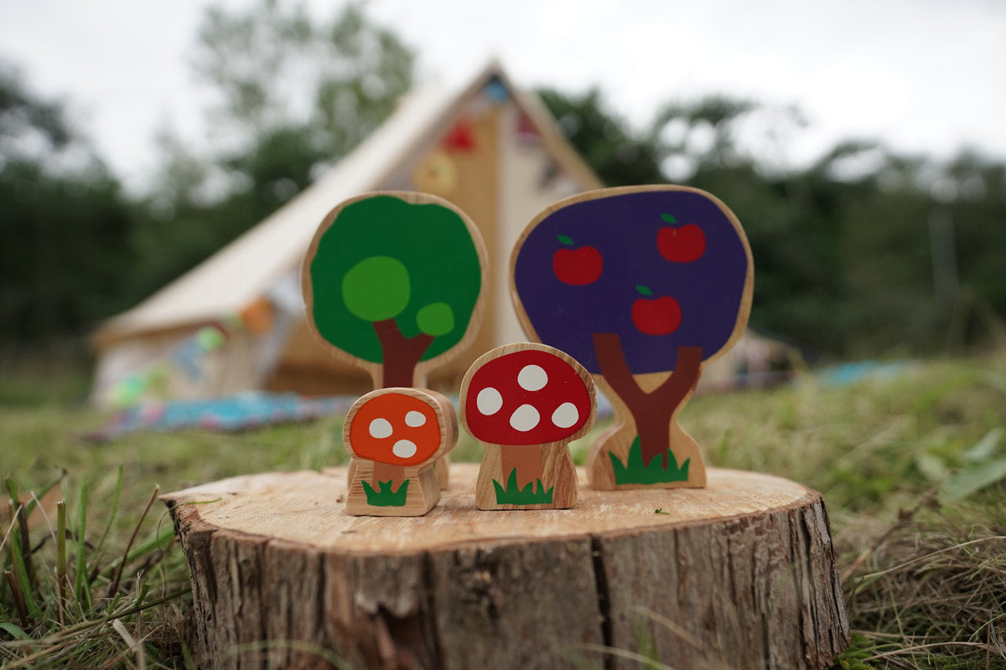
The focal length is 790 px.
Q1. what is distance of the purple tree toy located at (638, 312) to the camera
Use a full sentence.
A1. The range from the camera to the purple tree toy located at (638, 312) is 42.1 cm.

Q2. What's the purple tree toy located at (638, 312)'s width? Use a full sentence.
A2. The purple tree toy located at (638, 312) has a width of 12.1 cm.

Q3. In three-dimensional space, how far apart are the purple tree toy located at (638, 312) and the orange toadstool toy located at (397, 450)? Use a full sentence.
A3. Between the purple tree toy located at (638, 312) and the orange toadstool toy located at (397, 450), the distance is 14.8 cm.

Q4. the green leafy tree toy located at (396, 283), width
Use a full sentence.
A4. The physical width of the green leafy tree toy located at (396, 283) comes out to 10.3 cm.

Q5. will need to grip the orange toadstool toy located at (397, 450), how wide is it
Use a full sentence.
A5. The breadth of the orange toadstool toy located at (397, 450) is about 4.5 cm.

Q6. Report the depth value at the green leafy tree toy located at (396, 283). Use a full sentence.
A6. In camera coordinates, the green leafy tree toy located at (396, 283) has a depth of 41.9 cm.

